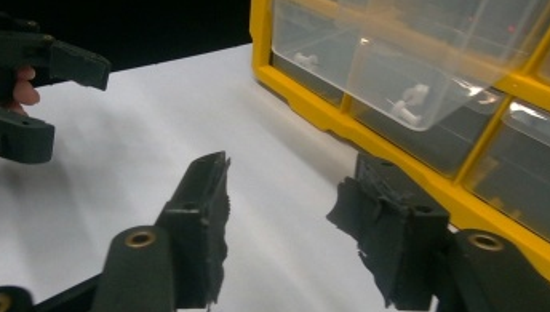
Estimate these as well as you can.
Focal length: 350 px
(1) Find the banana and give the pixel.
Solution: I don't see a banana.
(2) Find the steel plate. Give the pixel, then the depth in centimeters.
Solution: I can't find the steel plate in this picture.
(3) Determine the distance from the spot at pixel <240, 146> to the pulled drawer at pixel <413, 44>. Use a full sentence.
Solution: The actual distance between the spot at pixel <240, 146> and the pulled drawer at pixel <413, 44> is close to 20.1 cm.
